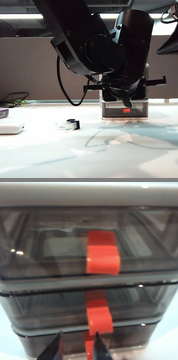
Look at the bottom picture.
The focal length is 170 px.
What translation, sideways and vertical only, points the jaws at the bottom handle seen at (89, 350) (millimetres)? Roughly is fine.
4 mm right / 55 mm down

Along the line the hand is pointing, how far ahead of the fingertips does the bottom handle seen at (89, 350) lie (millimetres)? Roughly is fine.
33 mm

